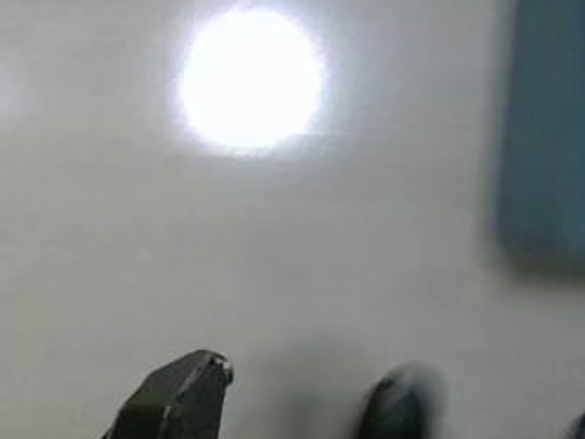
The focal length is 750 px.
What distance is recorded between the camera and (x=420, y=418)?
24.04 inches

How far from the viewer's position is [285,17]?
0.64 m

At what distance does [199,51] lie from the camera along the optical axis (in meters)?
0.64

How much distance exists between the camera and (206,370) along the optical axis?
0.10 m

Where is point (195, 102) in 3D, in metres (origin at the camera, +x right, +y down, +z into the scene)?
(-0.079, -0.095, 0.637)

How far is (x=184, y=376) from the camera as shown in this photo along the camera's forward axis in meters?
0.10

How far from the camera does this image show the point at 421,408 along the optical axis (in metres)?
0.61

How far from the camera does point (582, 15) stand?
0.49m

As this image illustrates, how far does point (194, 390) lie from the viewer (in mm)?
96

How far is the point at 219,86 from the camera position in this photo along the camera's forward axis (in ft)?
2.09
